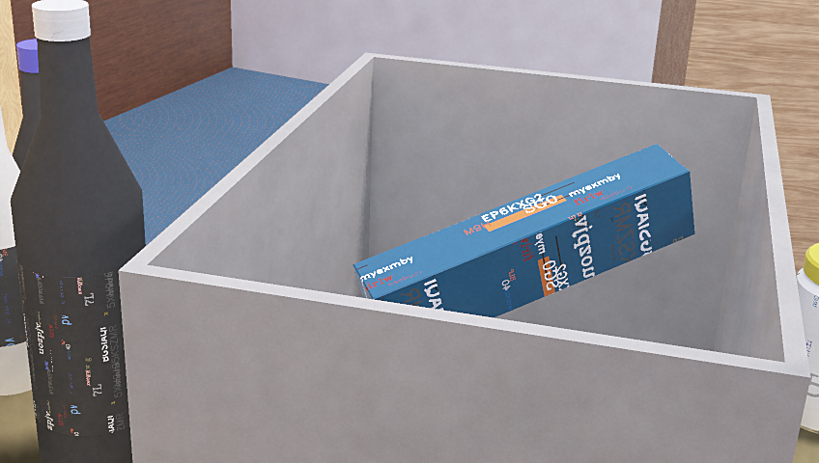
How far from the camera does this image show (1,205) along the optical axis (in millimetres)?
755

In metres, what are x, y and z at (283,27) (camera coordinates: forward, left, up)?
(4.565, 0.512, 0.830)

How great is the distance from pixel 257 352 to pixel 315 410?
3.8cm

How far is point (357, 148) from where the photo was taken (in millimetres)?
843

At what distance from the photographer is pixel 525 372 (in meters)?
0.476

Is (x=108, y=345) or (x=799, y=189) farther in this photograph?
(x=799, y=189)

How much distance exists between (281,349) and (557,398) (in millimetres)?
124

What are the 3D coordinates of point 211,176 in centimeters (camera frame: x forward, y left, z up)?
(359.9, 63.3, 17.8)

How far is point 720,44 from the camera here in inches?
77.90

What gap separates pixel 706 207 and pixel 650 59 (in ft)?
10.662

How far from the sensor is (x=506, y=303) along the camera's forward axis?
66.2cm

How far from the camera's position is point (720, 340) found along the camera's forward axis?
814 millimetres

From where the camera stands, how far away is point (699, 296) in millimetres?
864

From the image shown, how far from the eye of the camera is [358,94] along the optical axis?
82.5cm

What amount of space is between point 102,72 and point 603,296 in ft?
11.139

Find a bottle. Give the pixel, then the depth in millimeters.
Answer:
(74,251), 646 millimeters

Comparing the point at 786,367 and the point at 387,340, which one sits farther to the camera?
the point at 387,340

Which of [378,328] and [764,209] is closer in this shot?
[378,328]
